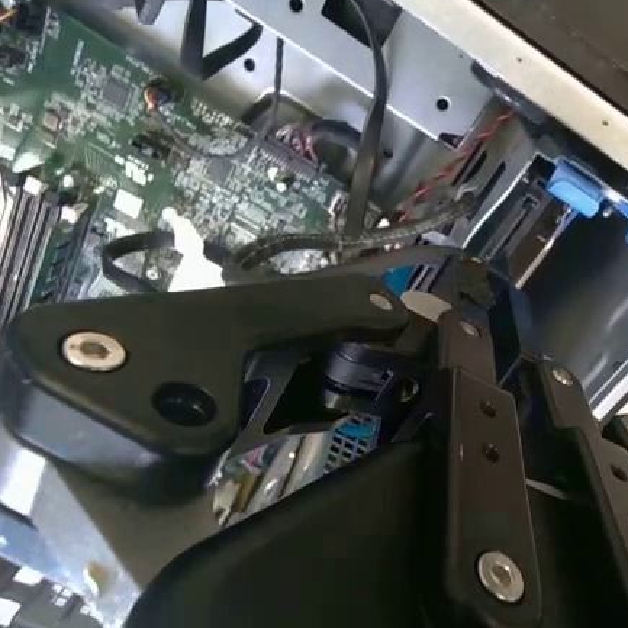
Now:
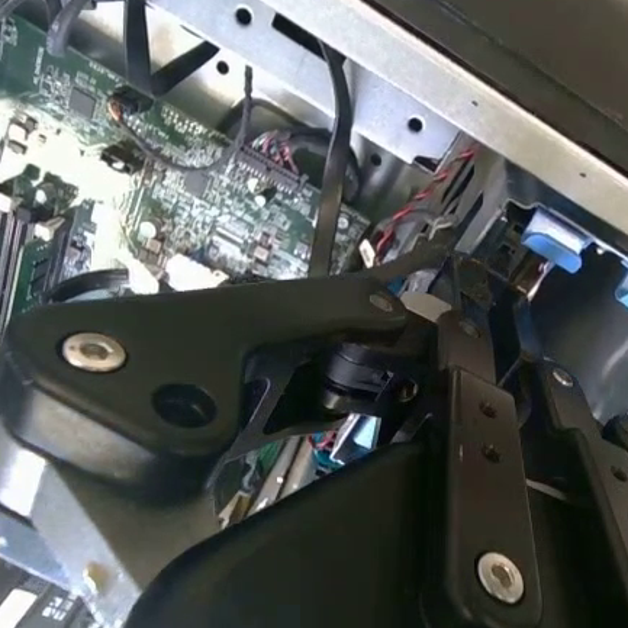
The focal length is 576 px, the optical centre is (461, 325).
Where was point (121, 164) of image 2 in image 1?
[150, 151]
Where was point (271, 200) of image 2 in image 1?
[290, 188]
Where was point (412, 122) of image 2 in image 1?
[440, 102]
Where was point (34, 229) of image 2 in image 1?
[61, 212]
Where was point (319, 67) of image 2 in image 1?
[358, 51]
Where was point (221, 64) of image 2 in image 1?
[248, 62]
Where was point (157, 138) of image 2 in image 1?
[184, 128]
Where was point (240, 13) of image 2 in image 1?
[292, 2]
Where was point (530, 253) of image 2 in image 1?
[553, 201]
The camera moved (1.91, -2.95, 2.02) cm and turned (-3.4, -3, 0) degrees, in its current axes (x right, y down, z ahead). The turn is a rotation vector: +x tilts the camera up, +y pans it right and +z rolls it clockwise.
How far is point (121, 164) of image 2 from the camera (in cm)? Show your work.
Match in image 1: (150, 151)
Lens distortion: small
Without the rotation = (150, 151) rotated by (3.4, 3, 0) degrees = (182, 118)
Disparity in x = 182 - 121 = 61 px
Pixels from centre = 182 - 461 = -279 px
Depth = (focal length * move right - pixels from centre * move ahead) / disparity = (576 * 1.91 - (-279) * 2.02) / 61 = (1100.16 - (-563.58)) / 61 = 1663.74 / 61 = 27.3 cm
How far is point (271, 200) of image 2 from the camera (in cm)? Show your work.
Match in image 1: (290, 188)
Lens distortion: small
Without the rotation = (290, 188) rotated by (3.4, 3, 0) degrees = (320, 154)
Disparity in x = 320 - 271 = 49 px
Pixels from centre = 320 - 461 = -141 px
Depth = (focal length * move right - pixels from centre * move ahead) / disparity = (576 * 1.91 - (-141) * 2.02) / 49 = (1100.16 - (-284.82)) / 49 = 1384.98 / 49 = 28.3 cm
